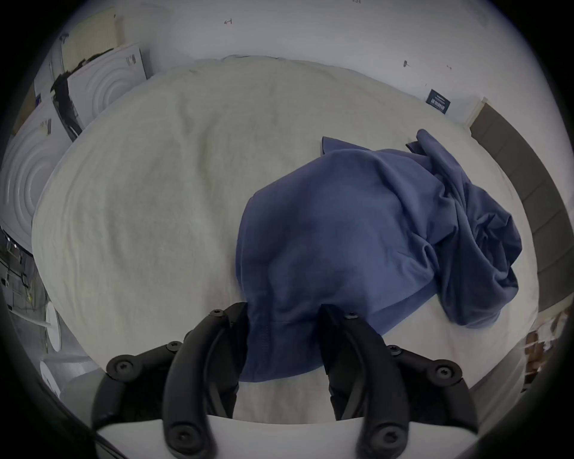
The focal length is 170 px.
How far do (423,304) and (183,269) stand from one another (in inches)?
8.24

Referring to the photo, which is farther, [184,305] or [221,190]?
[221,190]

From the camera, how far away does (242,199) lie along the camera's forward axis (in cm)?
13.9

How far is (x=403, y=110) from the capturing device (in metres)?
0.322

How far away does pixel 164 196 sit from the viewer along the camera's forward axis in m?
0.135

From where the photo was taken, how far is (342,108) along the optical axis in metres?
0.245

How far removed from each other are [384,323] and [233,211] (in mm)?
171

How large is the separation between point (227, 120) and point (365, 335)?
272 mm

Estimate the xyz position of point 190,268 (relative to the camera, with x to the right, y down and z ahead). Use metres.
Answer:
(-0.071, 0.028, 0.110)

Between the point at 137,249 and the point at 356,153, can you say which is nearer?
the point at 137,249

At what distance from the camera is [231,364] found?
85 mm

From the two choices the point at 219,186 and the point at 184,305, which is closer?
the point at 184,305

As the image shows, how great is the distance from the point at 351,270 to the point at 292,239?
2.12 inches

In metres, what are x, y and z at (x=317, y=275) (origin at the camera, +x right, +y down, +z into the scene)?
(0.024, 0.035, 0.129)

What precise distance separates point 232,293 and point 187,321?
0.039 meters

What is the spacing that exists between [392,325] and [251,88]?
43.4 cm

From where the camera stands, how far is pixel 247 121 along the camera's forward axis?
195mm

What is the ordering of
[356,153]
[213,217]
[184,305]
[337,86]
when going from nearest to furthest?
[184,305] → [213,217] → [356,153] → [337,86]

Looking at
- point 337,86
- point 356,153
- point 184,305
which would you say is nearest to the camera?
point 184,305

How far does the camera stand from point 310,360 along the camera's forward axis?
111 millimetres

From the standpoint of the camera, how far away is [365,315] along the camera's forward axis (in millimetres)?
122

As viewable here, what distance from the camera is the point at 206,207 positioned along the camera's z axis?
5.24 inches

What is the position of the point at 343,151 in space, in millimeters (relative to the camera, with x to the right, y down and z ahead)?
(55, -78, 151)
